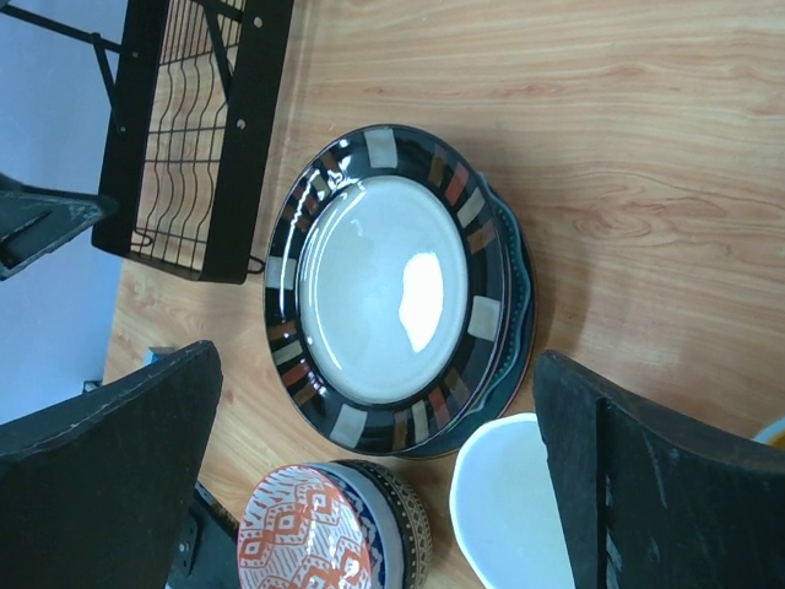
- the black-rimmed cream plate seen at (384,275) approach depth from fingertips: 16.5 cm.
